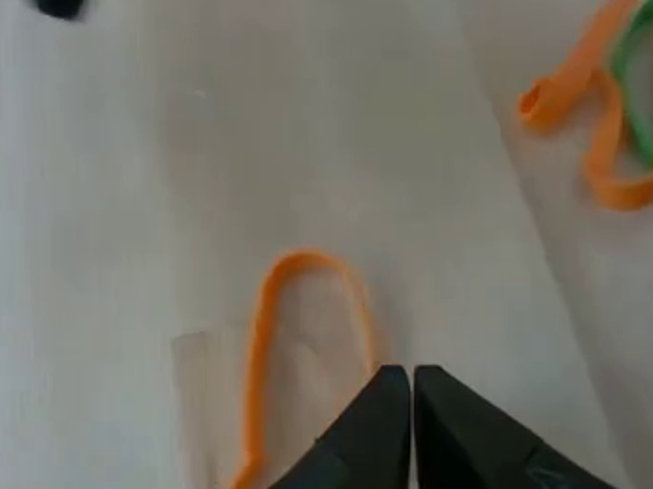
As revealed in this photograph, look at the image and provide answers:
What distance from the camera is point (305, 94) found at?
15.8 cm

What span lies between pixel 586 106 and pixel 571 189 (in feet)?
0.067

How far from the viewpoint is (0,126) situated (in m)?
0.180

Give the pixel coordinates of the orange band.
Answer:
(375, 358)

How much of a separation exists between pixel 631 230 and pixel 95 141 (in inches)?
5.38

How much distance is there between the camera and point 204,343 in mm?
141

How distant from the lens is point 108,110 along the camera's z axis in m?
0.172

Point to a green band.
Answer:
[652, 79]

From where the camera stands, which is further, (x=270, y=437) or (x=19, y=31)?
(x=19, y=31)

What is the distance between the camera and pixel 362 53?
0.521 feet

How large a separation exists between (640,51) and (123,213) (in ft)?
0.426

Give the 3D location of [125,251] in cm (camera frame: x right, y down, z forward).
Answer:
(-5.0, 0.2, 15.5)

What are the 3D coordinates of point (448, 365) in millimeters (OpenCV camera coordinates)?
(26, 26, 126)

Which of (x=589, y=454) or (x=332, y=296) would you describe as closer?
(x=589, y=454)

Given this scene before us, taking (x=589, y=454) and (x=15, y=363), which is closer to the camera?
(x=589, y=454)

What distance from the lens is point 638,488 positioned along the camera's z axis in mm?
109

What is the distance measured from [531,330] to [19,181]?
0.139 m

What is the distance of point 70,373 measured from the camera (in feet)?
0.481

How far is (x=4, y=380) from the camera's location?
5.92 inches
